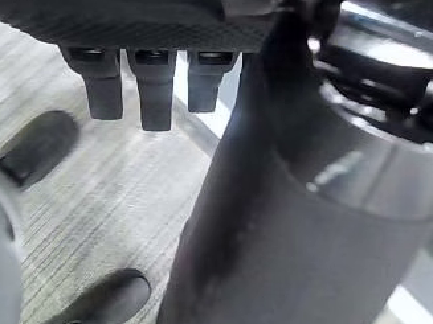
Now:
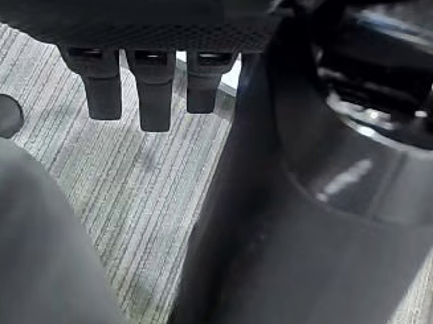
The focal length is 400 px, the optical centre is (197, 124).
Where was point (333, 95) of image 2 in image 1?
moved
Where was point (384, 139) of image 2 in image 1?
moved
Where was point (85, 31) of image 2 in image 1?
on the gripper
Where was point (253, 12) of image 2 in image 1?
on the gripper
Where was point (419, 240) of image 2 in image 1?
on the gripper
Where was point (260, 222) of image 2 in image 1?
on the gripper
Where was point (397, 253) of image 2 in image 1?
on the gripper
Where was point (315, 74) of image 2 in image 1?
on the gripper
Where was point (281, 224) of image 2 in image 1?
on the gripper
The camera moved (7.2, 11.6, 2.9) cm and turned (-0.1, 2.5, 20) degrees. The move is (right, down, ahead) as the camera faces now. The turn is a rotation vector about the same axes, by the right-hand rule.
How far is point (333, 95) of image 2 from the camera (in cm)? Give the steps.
In image 1: it moved, so can't triangulate
Estimated depth ~ 6.0 cm
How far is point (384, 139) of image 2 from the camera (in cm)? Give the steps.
In image 1: it moved, so can't triangulate
Estimated depth ~ 5.8 cm
